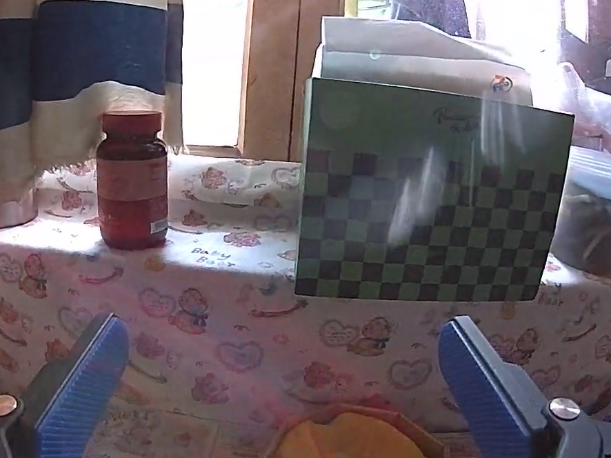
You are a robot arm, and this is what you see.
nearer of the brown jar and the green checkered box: the green checkered box
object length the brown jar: 10.4 centimetres
